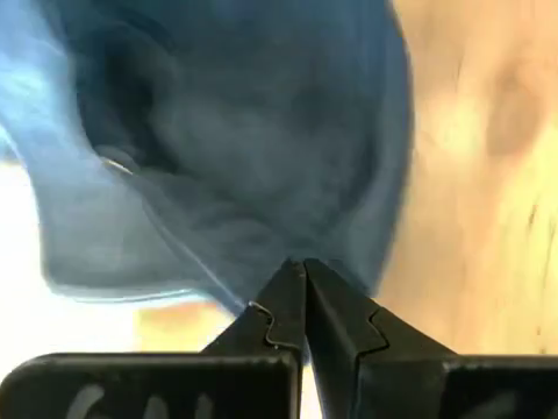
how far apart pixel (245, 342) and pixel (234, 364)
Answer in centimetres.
As the crow flies, pixel (245, 342) to pixel (234, 364) is 2.7 centimeters.

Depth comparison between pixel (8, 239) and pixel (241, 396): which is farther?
For pixel (8, 239) versus pixel (241, 396), the deeper object is pixel (8, 239).

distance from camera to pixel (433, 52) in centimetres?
The camera is separated from pixel (433, 52) by 15.8 centimeters.

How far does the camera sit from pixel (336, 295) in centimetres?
Pixel (336, 295) sits 8.0 centimeters from the camera.

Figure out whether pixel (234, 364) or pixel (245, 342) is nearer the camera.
Looking at pixel (245, 342) and pixel (234, 364), what sits nearer the lens is pixel (234, 364).

